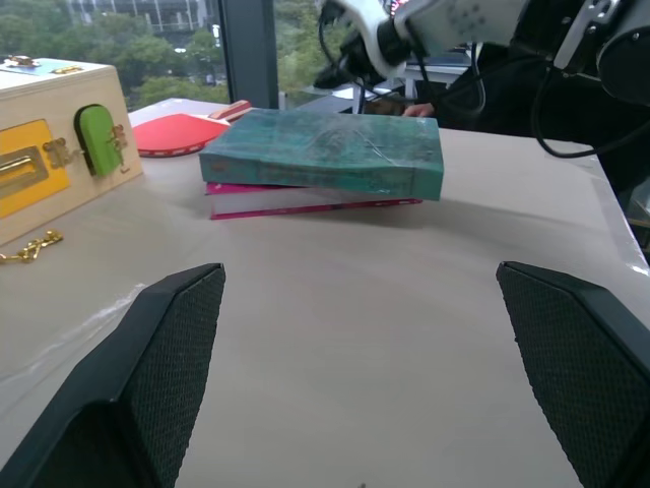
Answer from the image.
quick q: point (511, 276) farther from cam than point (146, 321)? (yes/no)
yes
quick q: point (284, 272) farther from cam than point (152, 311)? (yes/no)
yes
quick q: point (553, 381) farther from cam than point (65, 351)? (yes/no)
no
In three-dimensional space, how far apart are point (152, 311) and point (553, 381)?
approx. 78 mm
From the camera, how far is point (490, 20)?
approx. 316 mm
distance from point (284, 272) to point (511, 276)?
approx. 230 mm
